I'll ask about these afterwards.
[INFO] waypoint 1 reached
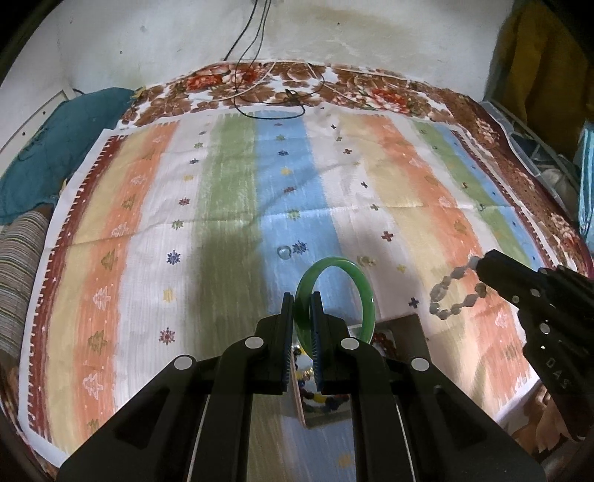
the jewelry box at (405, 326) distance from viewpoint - 9.0 inches.
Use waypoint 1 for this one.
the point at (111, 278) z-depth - 10.2 inches.
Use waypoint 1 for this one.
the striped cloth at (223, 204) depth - 14.2 inches.
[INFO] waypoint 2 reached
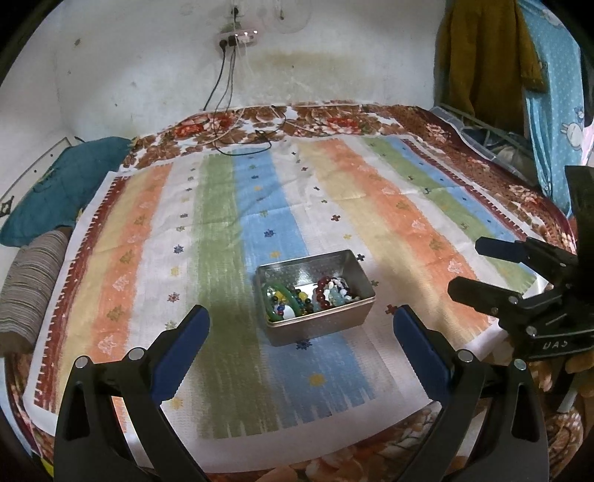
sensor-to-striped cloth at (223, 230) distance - 17.7 inches.
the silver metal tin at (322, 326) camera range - 11.0 inches.
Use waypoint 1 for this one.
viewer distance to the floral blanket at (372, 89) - 26.5 inches.
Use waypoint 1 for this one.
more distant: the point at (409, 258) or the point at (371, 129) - The point at (371, 129).
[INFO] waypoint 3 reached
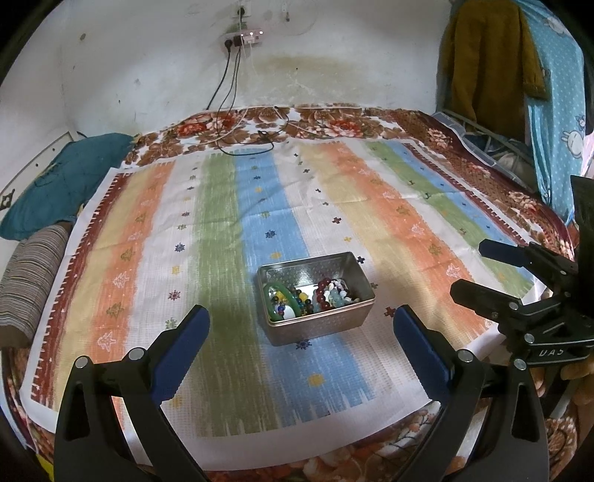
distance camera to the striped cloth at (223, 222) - 18.5 inches.
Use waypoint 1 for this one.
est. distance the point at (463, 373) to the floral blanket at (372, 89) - 34.7 inches.
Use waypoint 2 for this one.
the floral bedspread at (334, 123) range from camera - 35.3 inches.
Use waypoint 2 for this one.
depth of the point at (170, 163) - 26.5 inches.
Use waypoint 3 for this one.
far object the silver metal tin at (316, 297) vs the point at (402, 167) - The point at (402, 167).
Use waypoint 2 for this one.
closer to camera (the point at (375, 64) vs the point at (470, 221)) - The point at (470, 221).
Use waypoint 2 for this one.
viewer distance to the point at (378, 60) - 33.7 inches.
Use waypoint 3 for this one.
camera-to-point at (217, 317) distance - 12.2 inches.
